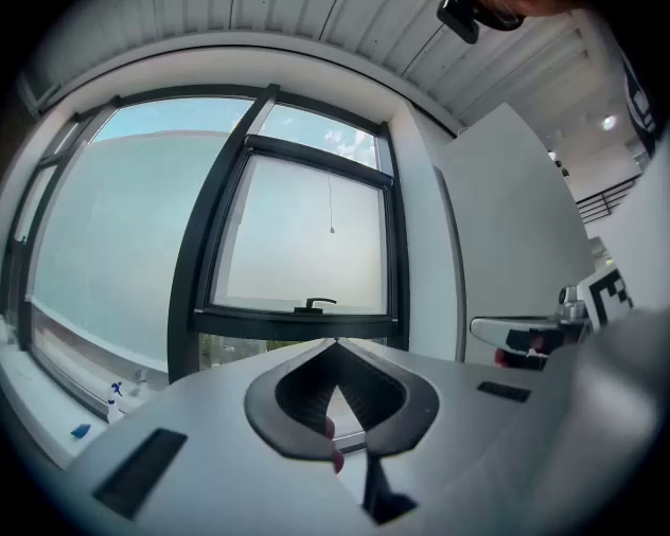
### How far is pixel 283,296 from me, looking through this camera (millimetres)? Number only.
643

### Given pixel 223,252 and pixel 381,233, return the one closer to the camera.
pixel 223,252

### What is the distance between the camera and pixel 481,305 (millimetres)? Number only.
405

### How far is pixel 469,268 from where the picture was taken (millimetres)? Number only.
468

### Estimate the real-world distance between pixel 321,265 and pixel 481,305. Report lengths in millimetres. Number only.
642

### Can you tell how far pixel 321,265 is from the camera (millimetres)? Number only.
732

### Guess how far pixel 292,306 is from the lens. Report lengths in millimetres. Number only.
646

